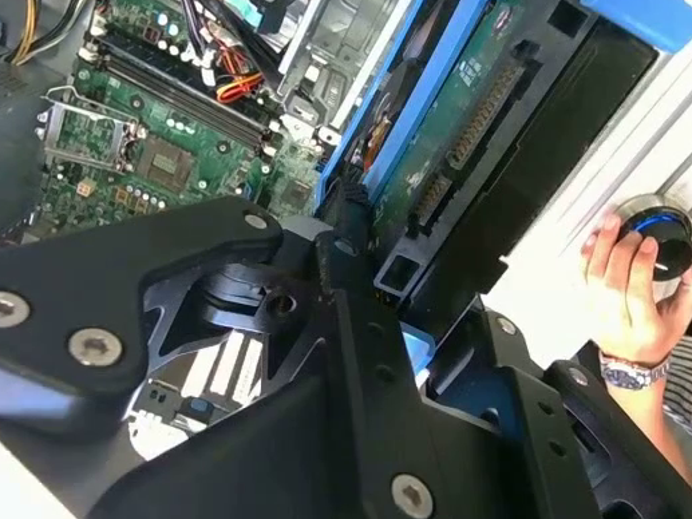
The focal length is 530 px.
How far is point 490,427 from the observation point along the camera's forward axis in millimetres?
92

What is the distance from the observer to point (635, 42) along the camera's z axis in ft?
0.322

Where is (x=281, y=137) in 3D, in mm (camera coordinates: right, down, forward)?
(-52, -99, 433)

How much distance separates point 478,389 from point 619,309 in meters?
0.406

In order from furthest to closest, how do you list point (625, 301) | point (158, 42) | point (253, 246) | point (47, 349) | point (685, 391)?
point (685, 391) > point (625, 301) > point (158, 42) > point (253, 246) > point (47, 349)

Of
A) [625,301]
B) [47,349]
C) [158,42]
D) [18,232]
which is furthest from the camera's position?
[18,232]

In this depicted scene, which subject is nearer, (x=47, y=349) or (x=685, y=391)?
(x=47, y=349)

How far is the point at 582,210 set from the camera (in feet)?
1.564

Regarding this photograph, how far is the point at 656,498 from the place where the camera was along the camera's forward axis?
8.7cm

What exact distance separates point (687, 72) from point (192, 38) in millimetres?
378

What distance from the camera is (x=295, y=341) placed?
4.24 inches

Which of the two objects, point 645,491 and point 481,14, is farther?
point 481,14

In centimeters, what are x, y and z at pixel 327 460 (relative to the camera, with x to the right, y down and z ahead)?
(-0.2, 2.7, 7.0)

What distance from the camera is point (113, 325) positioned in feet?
0.228

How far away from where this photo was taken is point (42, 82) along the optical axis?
407 millimetres

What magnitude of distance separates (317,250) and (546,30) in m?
0.064

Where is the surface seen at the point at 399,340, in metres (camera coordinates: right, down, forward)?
(0.009, 0.014, 0.090)

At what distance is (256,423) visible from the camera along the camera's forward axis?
7.1cm

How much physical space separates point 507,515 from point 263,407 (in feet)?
0.125

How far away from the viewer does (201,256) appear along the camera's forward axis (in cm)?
9.3

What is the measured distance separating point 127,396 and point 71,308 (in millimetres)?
15

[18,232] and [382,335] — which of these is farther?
[18,232]

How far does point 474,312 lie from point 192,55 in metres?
0.341
